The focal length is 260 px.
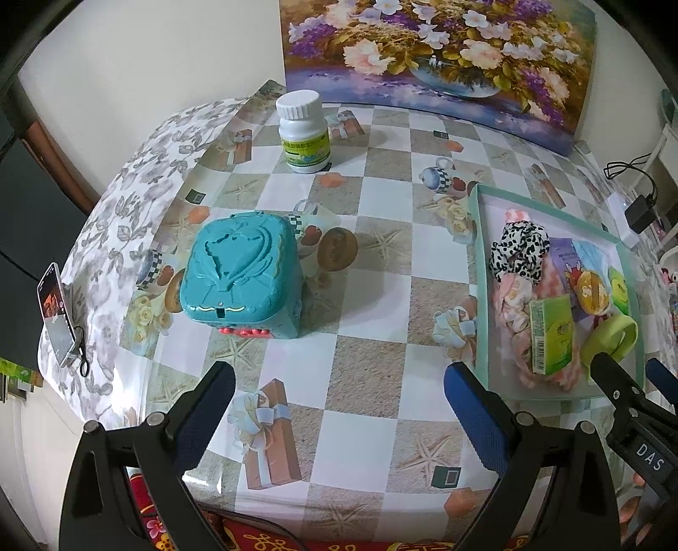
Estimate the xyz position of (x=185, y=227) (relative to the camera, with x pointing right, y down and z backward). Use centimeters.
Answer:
(-19.4, -8.2, -28.4)

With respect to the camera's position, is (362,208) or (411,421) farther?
(362,208)

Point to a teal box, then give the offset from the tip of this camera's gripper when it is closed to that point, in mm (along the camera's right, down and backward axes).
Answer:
[242,280], offset (-60, -42, -27)

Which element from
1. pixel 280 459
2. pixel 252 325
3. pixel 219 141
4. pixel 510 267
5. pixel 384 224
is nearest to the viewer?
pixel 252 325

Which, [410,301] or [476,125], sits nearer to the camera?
[410,301]

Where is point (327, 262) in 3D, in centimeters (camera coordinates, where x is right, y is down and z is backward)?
(-1.0, -2.9, -26.3)

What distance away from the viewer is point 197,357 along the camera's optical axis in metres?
0.228

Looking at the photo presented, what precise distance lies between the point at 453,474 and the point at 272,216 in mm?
259

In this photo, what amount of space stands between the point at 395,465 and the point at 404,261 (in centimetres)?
19.3

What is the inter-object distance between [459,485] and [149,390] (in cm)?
31.8

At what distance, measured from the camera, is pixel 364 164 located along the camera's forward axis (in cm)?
32.0

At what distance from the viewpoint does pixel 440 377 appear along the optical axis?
21.0 centimetres

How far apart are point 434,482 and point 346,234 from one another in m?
0.259

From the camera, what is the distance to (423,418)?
0.640 feet

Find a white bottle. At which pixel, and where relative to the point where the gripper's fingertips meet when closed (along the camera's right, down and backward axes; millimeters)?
(303, 138), offset (-39, -211, -131)

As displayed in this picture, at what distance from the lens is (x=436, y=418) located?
7.62 inches

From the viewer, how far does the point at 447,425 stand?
18.9 centimetres

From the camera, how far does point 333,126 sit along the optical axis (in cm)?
36.6

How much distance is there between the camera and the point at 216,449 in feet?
0.623
